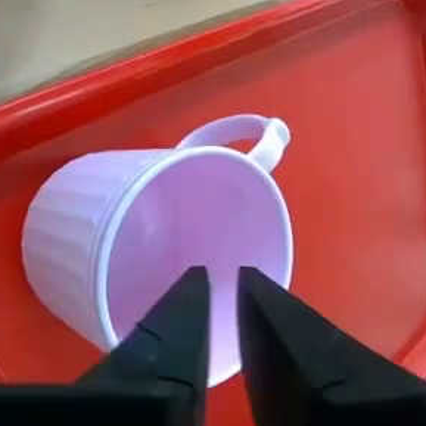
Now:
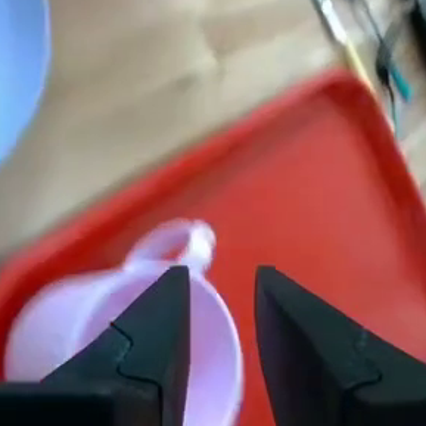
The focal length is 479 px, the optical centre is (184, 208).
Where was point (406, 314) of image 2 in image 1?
[413, 261]
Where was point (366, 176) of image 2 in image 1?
[413, 102]
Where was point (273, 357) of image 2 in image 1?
on the gripper
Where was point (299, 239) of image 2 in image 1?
[325, 159]
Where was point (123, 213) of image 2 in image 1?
[130, 83]
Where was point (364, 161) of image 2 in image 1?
[416, 85]
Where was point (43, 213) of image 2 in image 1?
[31, 64]
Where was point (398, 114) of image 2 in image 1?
out of view
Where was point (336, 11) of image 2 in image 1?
out of view
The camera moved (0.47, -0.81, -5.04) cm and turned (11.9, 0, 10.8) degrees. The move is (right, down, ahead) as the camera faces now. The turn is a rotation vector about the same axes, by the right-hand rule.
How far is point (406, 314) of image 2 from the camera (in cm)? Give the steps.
Same point in image 1: (413, 261)
Lens distortion: small
Corrected for the turn = (413, 261) rotated by (-11.9, 0, -10.8) degrees = (437, 318)
Parallax in x = 437 - 406 = 31 px
Pixels from centre = 437 - 184 = 253 px
Depth = (focal length × move right - pixels from centre × move ahead) / parallax = (479 × 0.47 - 253 × (-5.04)) / 31 = (225.13 - (-1275.12)) / 31 = 1500.25 / 31 = 48.4 cm
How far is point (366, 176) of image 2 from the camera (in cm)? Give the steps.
Same point in image 1: (413, 102)
Lens distortion: small
Corrected for the turn = (413, 102) rotated by (-11.9, 0, -10.8) degrees = (392, 163)
Parallax in x = 392 - 366 = 26 px
Pixels from centre = 392 - 184 = 208 px
Depth = (focal length × move right - pixels from centre × move ahead) / parallax = (479 × 0.47 - 208 × (-5.04)) / 26 = (225.13 - (-1048.32)) / 26 = 1273.45 / 26 = 49.0 cm
